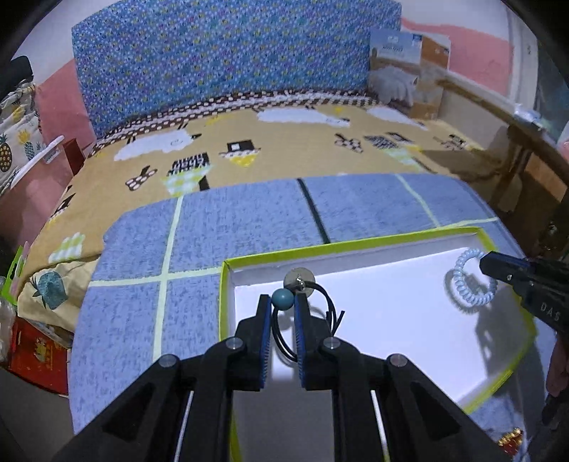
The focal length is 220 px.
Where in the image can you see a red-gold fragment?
(510, 436)

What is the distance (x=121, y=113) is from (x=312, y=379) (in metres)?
1.352

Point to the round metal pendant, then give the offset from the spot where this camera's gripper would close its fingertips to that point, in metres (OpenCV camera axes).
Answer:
(301,274), offset (0.013, -0.015, 0.008)

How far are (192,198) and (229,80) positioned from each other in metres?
1.027

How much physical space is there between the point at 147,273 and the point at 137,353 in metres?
0.079

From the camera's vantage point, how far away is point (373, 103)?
962 millimetres

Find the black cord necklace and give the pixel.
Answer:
(329,309)

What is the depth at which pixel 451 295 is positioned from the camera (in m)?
0.157

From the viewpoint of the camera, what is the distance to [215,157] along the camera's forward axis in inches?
18.77

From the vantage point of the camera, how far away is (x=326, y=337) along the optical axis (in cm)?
8.1

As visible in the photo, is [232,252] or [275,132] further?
[275,132]

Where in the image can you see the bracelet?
[469,281]

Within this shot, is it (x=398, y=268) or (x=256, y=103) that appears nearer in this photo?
(x=398, y=268)

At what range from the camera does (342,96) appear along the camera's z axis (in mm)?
1012

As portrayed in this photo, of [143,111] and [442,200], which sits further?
[143,111]

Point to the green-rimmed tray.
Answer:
(225, 284)

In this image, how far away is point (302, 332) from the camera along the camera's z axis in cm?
8.4

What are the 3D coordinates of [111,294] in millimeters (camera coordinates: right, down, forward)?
(-166, 49, 161)

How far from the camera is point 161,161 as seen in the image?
48.8 centimetres

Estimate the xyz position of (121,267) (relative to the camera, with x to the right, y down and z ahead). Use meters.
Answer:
(-0.168, 0.024, 0.184)

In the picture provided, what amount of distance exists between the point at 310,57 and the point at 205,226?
1233 millimetres

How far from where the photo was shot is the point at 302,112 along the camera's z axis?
76.9 cm
